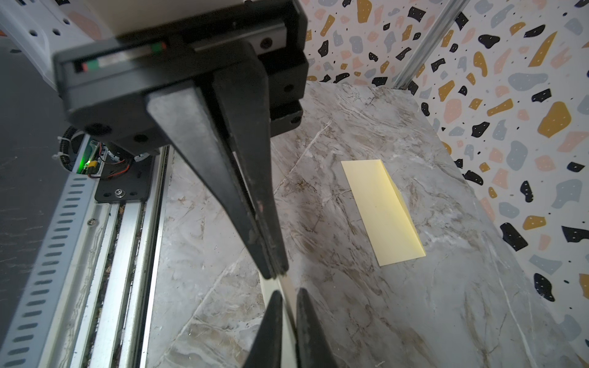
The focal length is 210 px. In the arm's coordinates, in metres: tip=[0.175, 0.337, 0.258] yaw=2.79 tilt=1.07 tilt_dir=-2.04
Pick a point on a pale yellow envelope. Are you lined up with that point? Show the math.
Pale yellow envelope: pixel (393, 236)
Going straight down, the gripper lands at: (252, 320)
Gap right in the picture ≈ 0.267 m
Gap up in the picture ≈ 0.133 m
Picture right, in the arm's axes = (cos(yaw), sin(yaw)) = (cos(2.79), sin(2.79)) = (-0.939, 0.344)
Picture up, in the arm's axes = (-sin(yaw), cos(yaw)) = (-0.344, -0.939)
Move = gap right · picture right + gap up · picture up = 0.267 · (-0.939, 0.344) + 0.133 · (-0.344, -0.939) = (-0.296, -0.033) m
New position = tip + move = (0.175, 0.337) + (-0.296, -0.033) = (-0.121, 0.304) m
Length of the move = √((-0.296)² + (-0.033)²) = 0.298 m
Lined up (within 0.02 m)? 0.298 ≥ 0.02, so no
